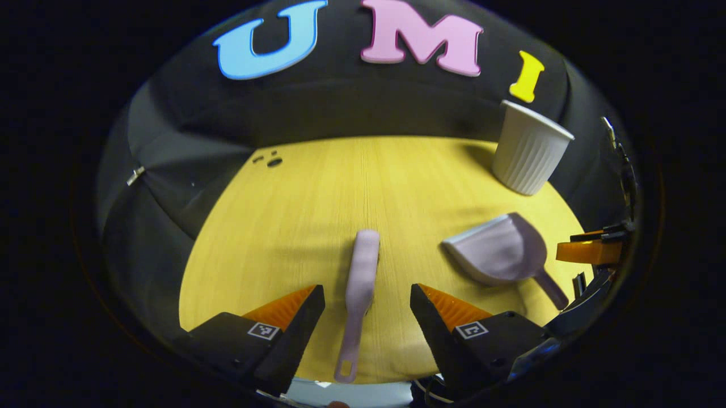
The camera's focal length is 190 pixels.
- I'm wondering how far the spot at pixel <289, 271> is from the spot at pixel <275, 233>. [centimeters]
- around 9.7 cm
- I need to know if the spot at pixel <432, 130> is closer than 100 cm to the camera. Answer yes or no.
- yes
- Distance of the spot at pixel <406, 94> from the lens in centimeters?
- around 43.2 cm
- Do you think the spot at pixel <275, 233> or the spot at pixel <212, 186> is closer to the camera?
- the spot at pixel <275, 233>
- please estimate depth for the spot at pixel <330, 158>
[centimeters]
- around 50.4 cm
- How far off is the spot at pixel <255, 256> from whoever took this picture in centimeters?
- around 27.9 cm
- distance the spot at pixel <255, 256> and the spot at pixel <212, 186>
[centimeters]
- around 50.4 cm
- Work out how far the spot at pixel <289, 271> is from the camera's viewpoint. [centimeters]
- around 25.9 cm
